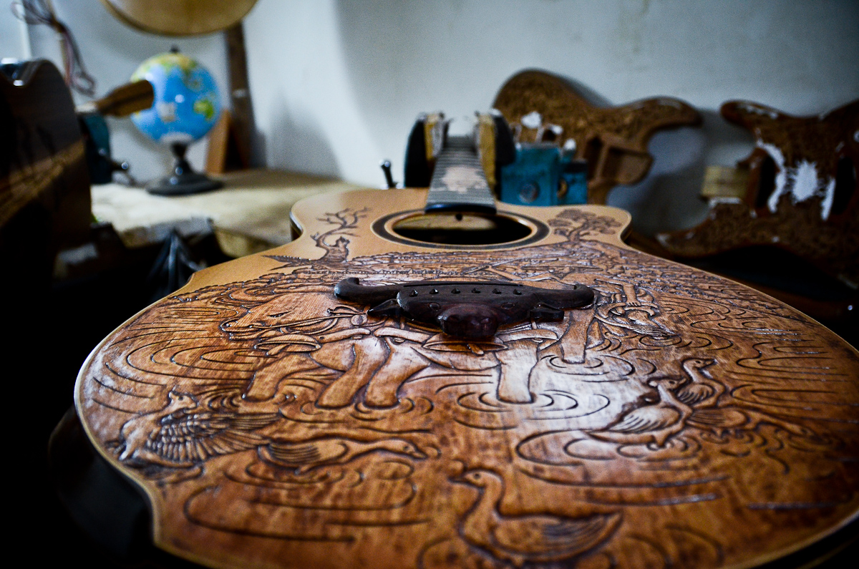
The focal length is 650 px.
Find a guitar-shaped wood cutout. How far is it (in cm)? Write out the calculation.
Pixel: (593, 127)
Opposite edges: (495, 95), (696, 124)
Apparent span = √((696 - 495)² + (124 - 95)²) = 203 px
Real span ≈ 28.4 cm
Depth = focal length · real span / apparent span = 650 · 28.4 / 203 = 90.9 cm
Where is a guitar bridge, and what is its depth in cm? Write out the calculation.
Pixel: (465, 303)
Opposite edges: (334, 293), (589, 303)
Apparent span = √((589 - 334)² + (303 - 293)²) = 255 px
Real span ≈ 16.5 cm
Depth = focal length · real span / apparent span = 650 · 16.5 / 255 = 42.1 cm
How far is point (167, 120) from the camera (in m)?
1.194
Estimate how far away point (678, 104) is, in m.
0.842
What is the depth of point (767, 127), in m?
0.775
